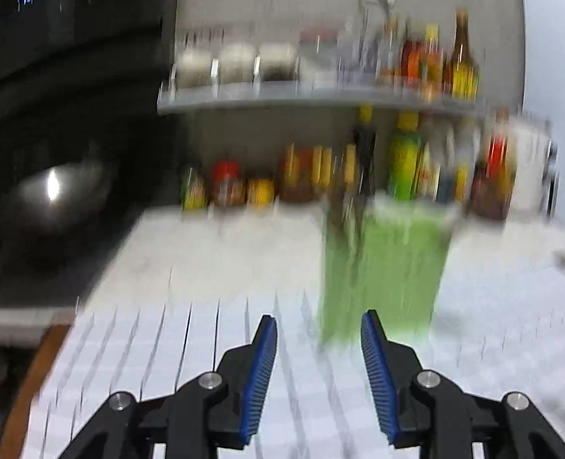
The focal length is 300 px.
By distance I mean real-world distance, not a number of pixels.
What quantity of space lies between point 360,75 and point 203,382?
69.2 centimetres

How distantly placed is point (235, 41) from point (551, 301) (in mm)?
847

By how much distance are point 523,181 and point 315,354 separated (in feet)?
2.414

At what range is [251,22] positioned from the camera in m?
0.613

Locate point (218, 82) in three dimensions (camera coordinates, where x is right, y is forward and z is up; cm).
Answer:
(-14.2, 58.5, 31.2)

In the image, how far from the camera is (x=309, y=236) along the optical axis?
2.004 feet

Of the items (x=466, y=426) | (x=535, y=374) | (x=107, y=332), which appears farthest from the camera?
(x=107, y=332)

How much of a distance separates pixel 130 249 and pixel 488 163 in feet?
2.726

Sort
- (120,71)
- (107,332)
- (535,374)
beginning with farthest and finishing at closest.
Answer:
(120,71), (107,332), (535,374)

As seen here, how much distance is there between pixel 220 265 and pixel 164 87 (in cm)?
40.7

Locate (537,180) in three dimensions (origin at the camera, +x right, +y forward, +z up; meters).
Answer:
(0.689, 0.614, 0.153)

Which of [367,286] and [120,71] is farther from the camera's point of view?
[120,71]

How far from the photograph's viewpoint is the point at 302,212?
2.395 feet

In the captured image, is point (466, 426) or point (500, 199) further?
point (500, 199)

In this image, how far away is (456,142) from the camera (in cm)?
70.5

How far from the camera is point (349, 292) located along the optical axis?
11.64 inches

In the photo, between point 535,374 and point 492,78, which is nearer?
point 535,374

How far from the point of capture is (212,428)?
63mm

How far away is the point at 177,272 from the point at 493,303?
20.32 inches

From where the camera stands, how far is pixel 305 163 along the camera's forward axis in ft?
2.305

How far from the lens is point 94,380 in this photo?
10.68 inches

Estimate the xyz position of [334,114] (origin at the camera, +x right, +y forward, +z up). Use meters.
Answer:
(0.125, 0.718, 0.288)

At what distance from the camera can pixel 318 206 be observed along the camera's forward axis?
764mm
